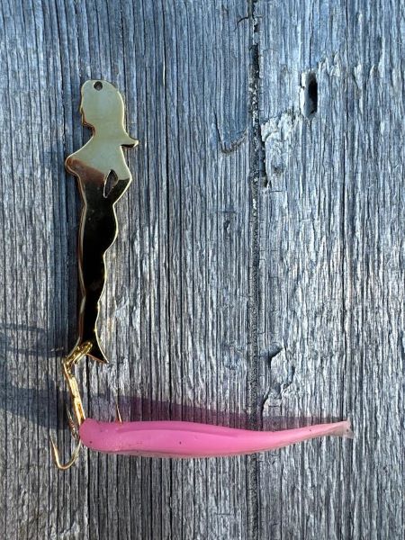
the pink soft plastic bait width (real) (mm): 10
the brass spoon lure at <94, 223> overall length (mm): 118
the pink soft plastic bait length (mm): 82
